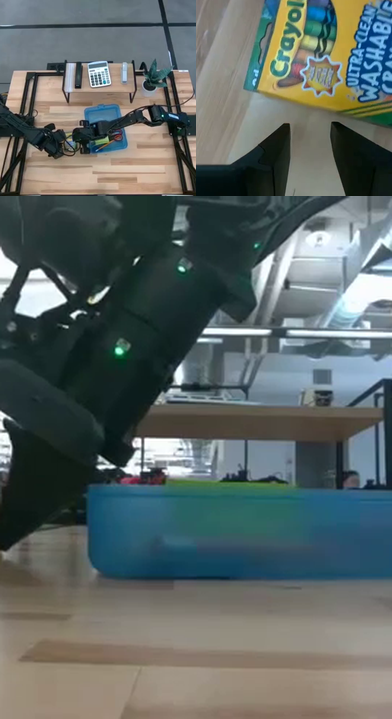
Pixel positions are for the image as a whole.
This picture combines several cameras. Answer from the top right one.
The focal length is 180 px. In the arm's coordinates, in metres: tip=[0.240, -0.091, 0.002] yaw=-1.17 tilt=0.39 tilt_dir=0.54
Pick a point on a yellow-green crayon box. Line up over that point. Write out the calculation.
Yellow-green crayon box: pixel (347, 60)
Spot straight below the gripper: (309, 127)
Offset right in the image ~ 0.019 m
Offset up in the image ~ 0.040 m
Image right, in the arm's axes = (cos(yaw), sin(yaw)) = (cos(-1.17), sin(-1.17)) = (0.390, -0.921)
Image up, in the arm's axes = (-sin(yaw), cos(yaw)) = (0.921, 0.390)
Move = offset right * image right + offset up * image up = 0.019 * (0.390, -0.921) + 0.040 * (0.921, 0.390) = (0.044, -0.002) m
Goal = tip + move = (0.240, -0.091) + (0.044, -0.002) = (0.284, -0.093) m
Distance to move = sqrt(0.044**2 + (-0.002)**2) = 0.044 m
Lined up before the move (within 0.02 m)? 0.044 >= 0.02, so no
